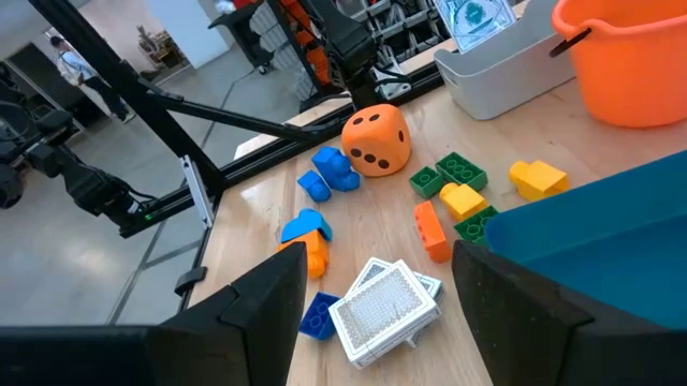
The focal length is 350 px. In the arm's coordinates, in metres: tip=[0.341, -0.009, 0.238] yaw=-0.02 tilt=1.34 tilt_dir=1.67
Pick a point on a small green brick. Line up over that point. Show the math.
Small green brick: at (425, 181)
Going straight down, the gripper lands: below the picture
Offset right in the picture ≈ 0.007 m
Offset up in the picture ≈ 0.291 m
Picture right, in the arm's axes = (cos(yaw), sin(yaw)) = (cos(-0.02), sin(-0.02)) = (1.000, -0.020)
Picture up, in the arm's axes = (-sin(yaw), cos(yaw)) = (0.020, 1.000)
Move = offset right × picture right + offset up × picture up = 0.007 × (1.000, -0.020) + 0.291 × (0.020, 1.000) = (0.013, 0.291) m
Target = tip + move = (0.341, -0.009) + (0.013, 0.291) = (0.354, 0.282) m
Distance to move = √(0.013² + 0.291²) = 0.291 m
Lined up already (within 0.02 m)? 0.291 ≥ 0.02, so no
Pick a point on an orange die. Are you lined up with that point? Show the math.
Orange die: at (376, 135)
Going straight down, the gripper lands: below the picture
Offset right in the picture ≈ -0.032 m
Offset up in the picture ≈ 0.362 m
Picture right, in the arm's axes = (cos(yaw), sin(yaw)) = (cos(-0.02), sin(-0.02)) = (1.000, -0.020)
Picture up, in the arm's axes = (-sin(yaw), cos(yaw)) = (0.020, 1.000)
Move = offset right × picture right + offset up × picture up = -0.032 × (1.000, -0.020) + 0.362 × (0.020, 1.000) = (-0.025, 0.363) m
Target = tip + move = (0.341, -0.009) + (-0.025, 0.363) = (0.316, 0.354) m
Distance to move = √((-0.025)² + 0.363²) = 0.364 m
Lined up (within 0.02 m)? 0.364 ≥ 0.02, so no
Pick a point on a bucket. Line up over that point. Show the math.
Bucket: at (626, 33)
Going straight down, the gripper lands: below the picture
Offset right in the picture ≈ 0.211 m
Offset up in the picture ≈ 0.238 m
Picture right, in the arm's axes = (cos(yaw), sin(yaw)) = (cos(-0.02), sin(-0.02)) = (1.000, -0.020)
Picture up, in the arm's axes = (-sin(yaw), cos(yaw)) = (0.020, 1.000)
Move = offset right × picture right + offset up × picture up = 0.211 × (1.000, -0.020) + 0.238 × (0.020, 1.000) = (0.216, 0.234) m
Target = tip + move = (0.341, -0.009) + (0.216, 0.234) = (0.557, 0.225) m
Distance to move = √(0.216² + 0.234²) = 0.318 m
Lined up already (within 0.02 m)? 0.318 ≥ 0.02, so no
